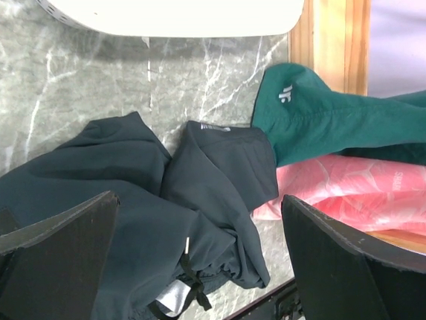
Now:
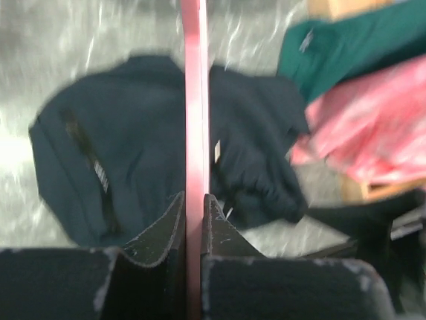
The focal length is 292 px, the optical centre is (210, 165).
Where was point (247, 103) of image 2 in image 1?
[225, 186]
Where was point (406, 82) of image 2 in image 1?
[383, 185]
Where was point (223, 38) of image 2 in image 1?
[200, 83]
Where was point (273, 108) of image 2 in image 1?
[248, 181]
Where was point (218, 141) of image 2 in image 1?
[190, 232]
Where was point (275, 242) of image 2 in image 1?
[230, 296]
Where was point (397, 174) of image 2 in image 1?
hidden
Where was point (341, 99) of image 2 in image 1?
[316, 174]
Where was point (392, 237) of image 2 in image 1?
out of view
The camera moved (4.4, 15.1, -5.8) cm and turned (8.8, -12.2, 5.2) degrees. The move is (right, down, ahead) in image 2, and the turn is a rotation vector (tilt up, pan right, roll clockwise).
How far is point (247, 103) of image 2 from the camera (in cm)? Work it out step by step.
Match in image 1: (225, 186)
Lens distortion: small
With the camera's turn undone = (225, 186) rotated by (-8.8, 12.2, -5.2) degrees = (294, 229)
Shift in y = 229 - 103 = 126 px
Pixels from centre = 229 - 165 = 64 px
Depth = (focal length * move down - pixels from centre * move ahead) / shift = (292 * 15.1 - 64 * (-5.8)) / 126 = (4409.2 - (-371.2)) / 126 = 4780.4 / 126 = 37.9 cm
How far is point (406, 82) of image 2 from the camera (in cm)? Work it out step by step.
Match in image 1: (383, 185)
Lens distortion: small
With the camera's turn undone = (383, 185) rotated by (-8.8, 12.2, -5.2) degrees = (490, 216)
Shift in y = 216 - 82 = 134 px
Pixels from centre = 216 - 165 = 51 px
Depth = (focal length * move down - pixels from centre * move ahead) / shift = (292 * 15.1 - 51 * (-5.8)) / 134 = (4409.2 - (-295.8)) / 134 = 4705 / 134 = 35.1 cm
